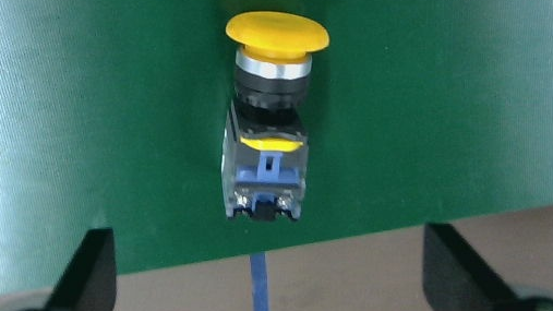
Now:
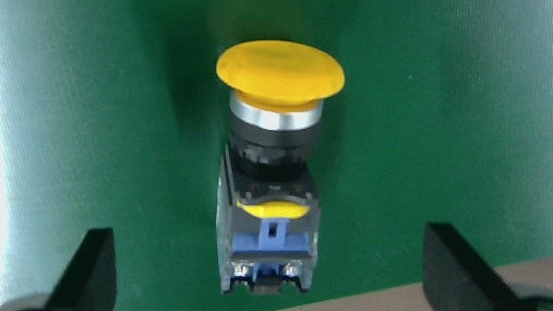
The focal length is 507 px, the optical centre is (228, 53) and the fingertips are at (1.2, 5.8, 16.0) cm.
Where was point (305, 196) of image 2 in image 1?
[296, 134]
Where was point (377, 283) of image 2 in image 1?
[358, 227]
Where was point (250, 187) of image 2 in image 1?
[251, 126]
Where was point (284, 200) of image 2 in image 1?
[278, 136]
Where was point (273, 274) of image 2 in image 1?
[268, 203]
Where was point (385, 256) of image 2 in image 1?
[365, 205]
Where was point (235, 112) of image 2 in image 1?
[240, 65]
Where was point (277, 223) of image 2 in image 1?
[273, 157]
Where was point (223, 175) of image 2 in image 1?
[228, 121]
